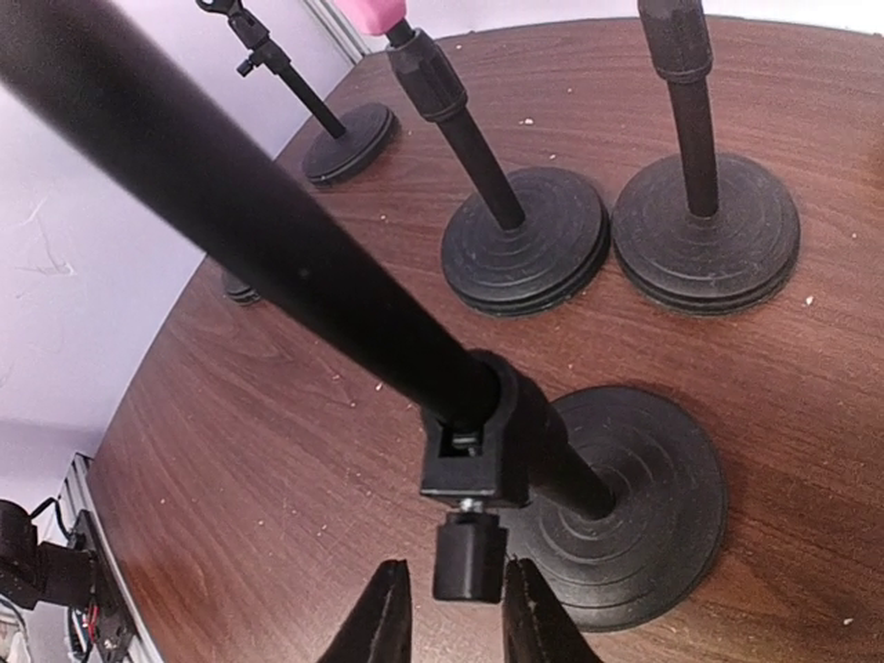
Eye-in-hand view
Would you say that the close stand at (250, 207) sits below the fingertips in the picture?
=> no
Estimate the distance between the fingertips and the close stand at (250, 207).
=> 8.5 centimeters
